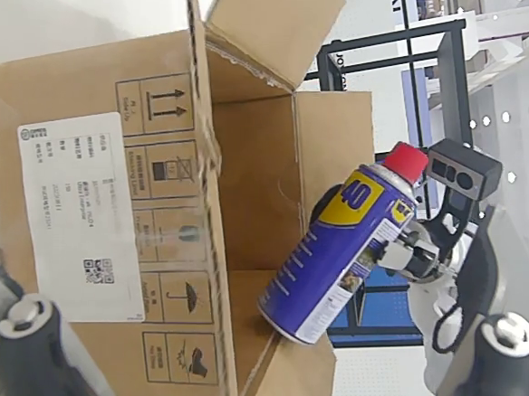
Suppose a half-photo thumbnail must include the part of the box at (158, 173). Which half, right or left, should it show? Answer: left
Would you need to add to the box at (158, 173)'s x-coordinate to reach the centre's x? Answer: yes
